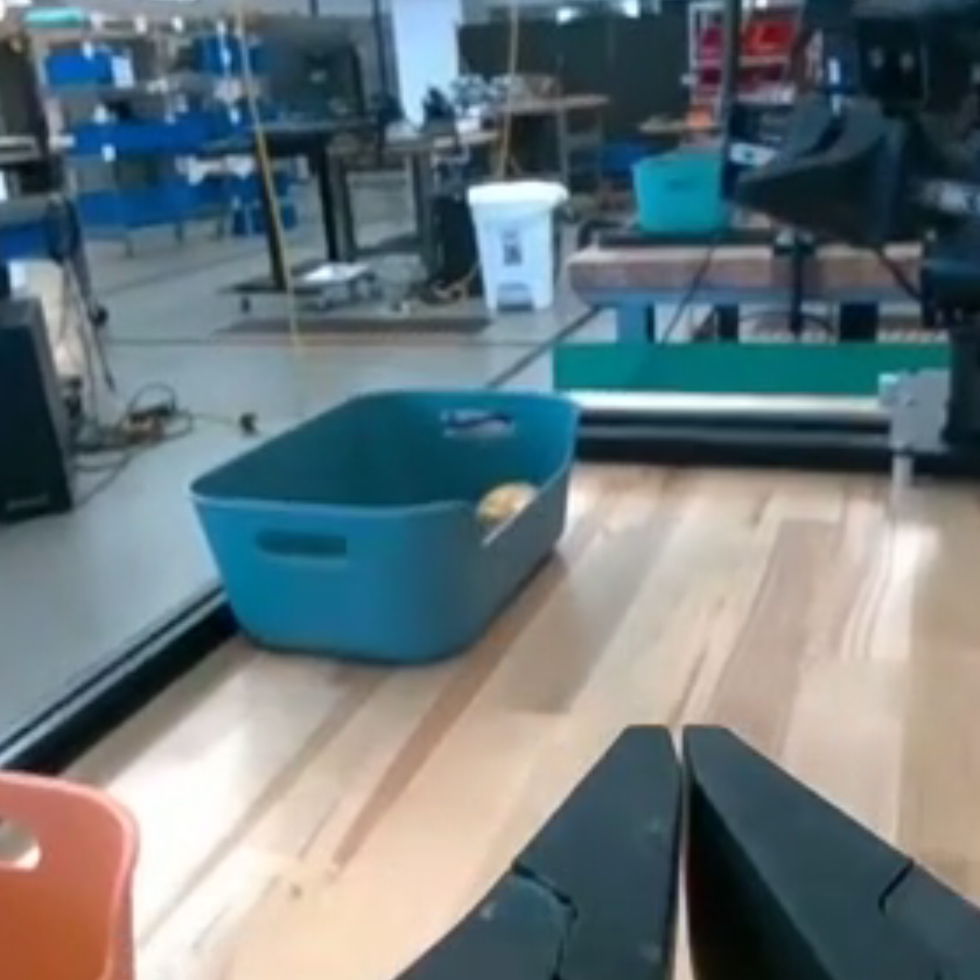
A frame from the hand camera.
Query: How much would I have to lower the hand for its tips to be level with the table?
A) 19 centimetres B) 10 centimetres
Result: A
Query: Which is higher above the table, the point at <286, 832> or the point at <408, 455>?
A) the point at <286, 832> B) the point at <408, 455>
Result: B
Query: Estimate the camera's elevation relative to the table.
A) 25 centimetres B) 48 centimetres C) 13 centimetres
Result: A
